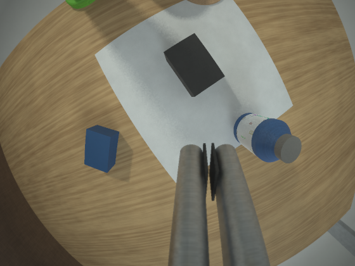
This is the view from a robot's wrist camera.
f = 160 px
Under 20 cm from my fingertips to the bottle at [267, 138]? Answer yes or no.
Yes

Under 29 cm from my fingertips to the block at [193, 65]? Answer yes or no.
Yes

